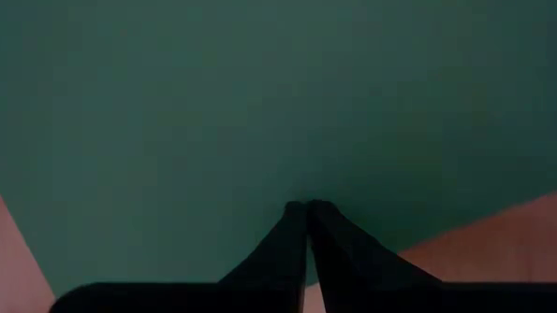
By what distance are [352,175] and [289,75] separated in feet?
0.127

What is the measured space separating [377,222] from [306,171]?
0.029 meters

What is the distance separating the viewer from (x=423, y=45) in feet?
0.296

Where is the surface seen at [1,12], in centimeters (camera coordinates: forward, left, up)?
(11.9, 10.9, 5.7)

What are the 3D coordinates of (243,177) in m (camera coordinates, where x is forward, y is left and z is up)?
(0.108, 0.012, -0.008)

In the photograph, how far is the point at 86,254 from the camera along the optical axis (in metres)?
0.131

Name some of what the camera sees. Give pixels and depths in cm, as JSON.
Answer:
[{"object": "green sheet", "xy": [304, 160], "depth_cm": 10.3}]

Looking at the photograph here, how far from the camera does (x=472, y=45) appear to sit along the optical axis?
8.8 cm

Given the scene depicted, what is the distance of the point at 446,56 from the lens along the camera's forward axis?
0.293 ft

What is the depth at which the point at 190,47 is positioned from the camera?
0.341 feet

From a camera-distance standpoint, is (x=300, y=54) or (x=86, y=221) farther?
(x=86, y=221)

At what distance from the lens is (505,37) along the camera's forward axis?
0.086 meters

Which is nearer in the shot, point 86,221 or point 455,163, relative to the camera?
point 455,163

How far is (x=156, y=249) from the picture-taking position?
0.399ft

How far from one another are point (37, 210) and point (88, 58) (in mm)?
74

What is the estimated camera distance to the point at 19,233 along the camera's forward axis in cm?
13.7

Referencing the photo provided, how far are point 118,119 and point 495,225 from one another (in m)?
0.135

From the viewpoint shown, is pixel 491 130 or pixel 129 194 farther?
pixel 129 194
